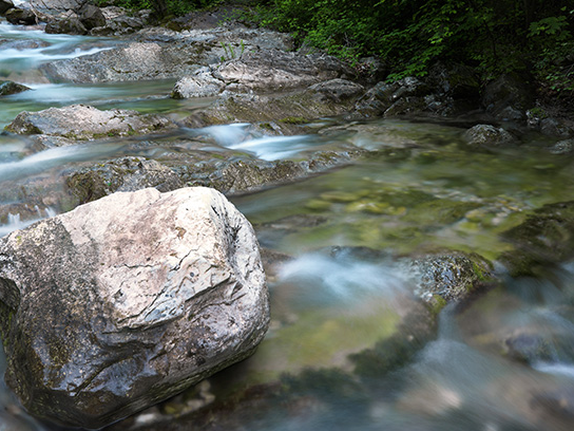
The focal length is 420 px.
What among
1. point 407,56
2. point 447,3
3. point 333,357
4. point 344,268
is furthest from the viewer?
point 407,56

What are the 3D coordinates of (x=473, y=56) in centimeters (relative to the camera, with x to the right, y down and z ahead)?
(381, -327, 895)

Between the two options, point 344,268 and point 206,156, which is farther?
point 206,156

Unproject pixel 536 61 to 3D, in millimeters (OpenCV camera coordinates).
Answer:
(4558, -2822, 8094)

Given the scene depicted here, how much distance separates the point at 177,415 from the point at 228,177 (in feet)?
9.95

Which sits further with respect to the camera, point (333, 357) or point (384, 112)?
point (384, 112)

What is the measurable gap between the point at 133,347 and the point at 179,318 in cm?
24

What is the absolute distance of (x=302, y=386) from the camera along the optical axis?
7.64ft

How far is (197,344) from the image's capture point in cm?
198

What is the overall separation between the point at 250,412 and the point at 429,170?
14.7ft

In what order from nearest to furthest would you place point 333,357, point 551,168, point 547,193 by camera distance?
1. point 333,357
2. point 547,193
3. point 551,168

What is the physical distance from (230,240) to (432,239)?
214 centimetres

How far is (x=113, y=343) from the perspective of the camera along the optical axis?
1805 mm

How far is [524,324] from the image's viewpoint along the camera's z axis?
9.52ft

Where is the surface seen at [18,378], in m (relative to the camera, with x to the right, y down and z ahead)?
(-1.38, 0.84, 2.02)

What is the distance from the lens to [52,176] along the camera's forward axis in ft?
13.5

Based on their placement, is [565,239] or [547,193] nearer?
[565,239]

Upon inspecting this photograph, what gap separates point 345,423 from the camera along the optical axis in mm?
2230

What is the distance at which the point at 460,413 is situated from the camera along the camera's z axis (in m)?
2.35

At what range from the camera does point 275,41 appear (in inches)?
486

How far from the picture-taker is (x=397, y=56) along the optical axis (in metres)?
10.1

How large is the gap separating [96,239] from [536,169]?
5.71 m

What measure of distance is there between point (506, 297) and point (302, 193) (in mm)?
2285
